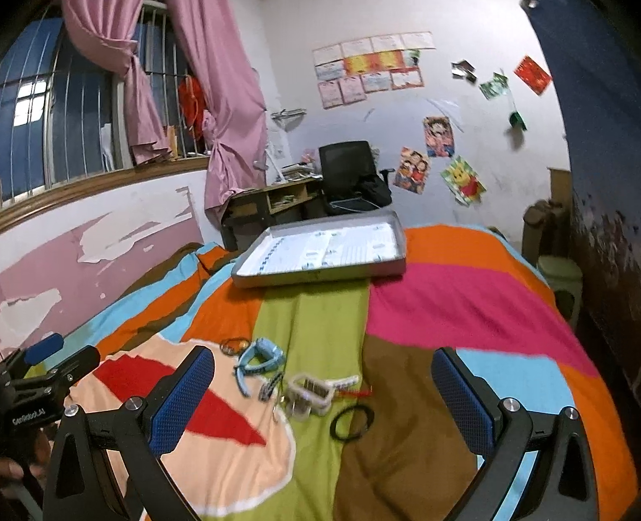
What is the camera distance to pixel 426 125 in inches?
72.75

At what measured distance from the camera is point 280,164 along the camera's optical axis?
2.208 m

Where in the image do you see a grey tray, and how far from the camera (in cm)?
[319, 277], 44.9 cm

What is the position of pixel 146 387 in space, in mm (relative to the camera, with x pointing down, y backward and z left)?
(206, -316, 290)

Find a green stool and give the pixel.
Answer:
(560, 273)

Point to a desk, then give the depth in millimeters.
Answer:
[273,201], 1452 millimeters

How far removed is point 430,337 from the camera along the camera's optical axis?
0.342m

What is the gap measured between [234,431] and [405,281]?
0.347 meters

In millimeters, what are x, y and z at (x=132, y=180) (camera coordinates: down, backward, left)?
(-389, -933, 877)

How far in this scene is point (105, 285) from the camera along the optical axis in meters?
0.797

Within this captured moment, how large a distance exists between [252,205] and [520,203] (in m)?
2.174

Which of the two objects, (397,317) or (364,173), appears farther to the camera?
(364,173)

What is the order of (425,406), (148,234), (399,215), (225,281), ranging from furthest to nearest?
(399,215), (148,234), (225,281), (425,406)

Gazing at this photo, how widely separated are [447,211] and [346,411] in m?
2.158

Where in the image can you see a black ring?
(353, 422)

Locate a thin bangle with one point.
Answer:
[234,345]

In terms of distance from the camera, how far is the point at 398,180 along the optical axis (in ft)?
6.936

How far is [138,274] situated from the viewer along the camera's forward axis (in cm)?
96.2

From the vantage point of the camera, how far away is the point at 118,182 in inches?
33.82

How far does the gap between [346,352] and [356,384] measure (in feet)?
0.186

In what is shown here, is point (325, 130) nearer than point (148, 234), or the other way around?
point (148, 234)

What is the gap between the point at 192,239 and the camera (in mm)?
1299

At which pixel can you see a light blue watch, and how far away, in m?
(258, 358), 0.383 m
